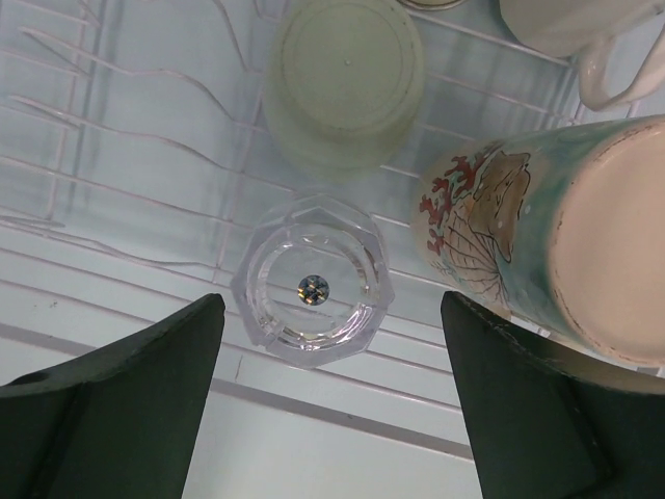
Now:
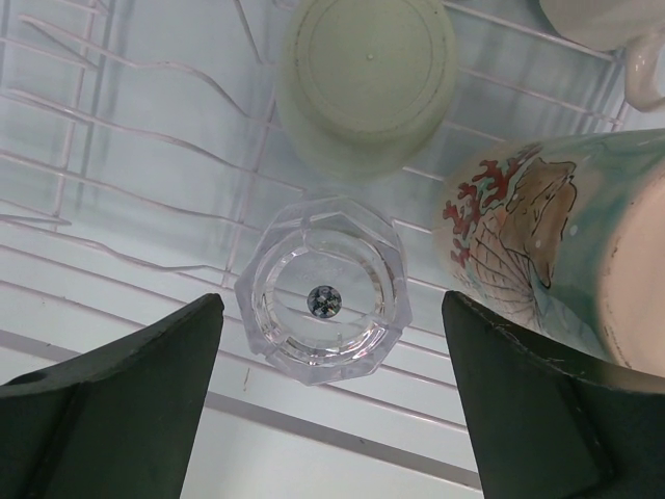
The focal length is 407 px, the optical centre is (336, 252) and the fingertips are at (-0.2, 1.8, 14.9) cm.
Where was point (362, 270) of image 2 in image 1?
[346, 260]
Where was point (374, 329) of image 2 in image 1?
[361, 309]
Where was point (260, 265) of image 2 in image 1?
[252, 261]
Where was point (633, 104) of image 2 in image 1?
[587, 105]
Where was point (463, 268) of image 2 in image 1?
[439, 256]
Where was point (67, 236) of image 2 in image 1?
[62, 236]
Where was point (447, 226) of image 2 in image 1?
[423, 218]
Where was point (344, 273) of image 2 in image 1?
[330, 261]
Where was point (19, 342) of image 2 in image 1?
[21, 334]
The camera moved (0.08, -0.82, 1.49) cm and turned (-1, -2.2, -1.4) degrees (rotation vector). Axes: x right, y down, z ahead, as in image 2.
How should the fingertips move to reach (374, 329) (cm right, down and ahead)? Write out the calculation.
In image 1: (361, 309)
Lens distortion: small
Corrected for the turn = (361, 309) rotated by (1, 2.2, 1.4) degrees = (375, 303)
Disparity in y = 303 - 329 = -26 px
Pixels from centre = 303 - 252 = 51 px
Depth = (focal length · move down - pixels from centre · move ahead) / disparity = (407 · (-0.82) - 51 · 1.49) / (-26) = (-333.74 - 75.99) / (-26) = -409.73 / (-26) = 15.8 cm
Right of the camera = (x - centre x) · depth / focal length = (374 - 336) · 15.8 / 407 = 1.5 cm
Down from the camera = (y - centre y) · depth / focal length = (329 - 252) · 15.8 / 407 = 3.0 cm
Offset = (right, down, depth) - fingertips = (1.5, 3.0, 15.8) - (-0.2, 1.8, 14.9) = (1.7, 1.2, 0.9) cm
If I closed now, would that point be between the fingertips? maybe
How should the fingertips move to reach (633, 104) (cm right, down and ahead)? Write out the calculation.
In image 1: (587, 105)
Lens distortion: small
Corrected for the turn = (587, 105) rotated by (1, 2.2, 1.4) degrees = (615, 100)
Disparity in x = 615 - 633 = -18 px
Pixels from centre = 615 - 336 = 279 px
Depth = (focal length · move right - pixels from centre · move ahead) / disparity = (407 · 0.08 - 279 · 1.49) / (-18) = (32.56 - 415.71) / (-18) = -383.15 / (-18) = 21.3 cm
Right of the camera ≈ 15.8 cm
Down from the camera ≈ -7.9 cm
Offset = (right, down, depth) - fingertips = (15.8, -7.9, 21.3) - (-0.2, 1.8, 14.9) = (16.0, -9.7, 6.4) cm
If I closed now, would that point be between the fingertips? no
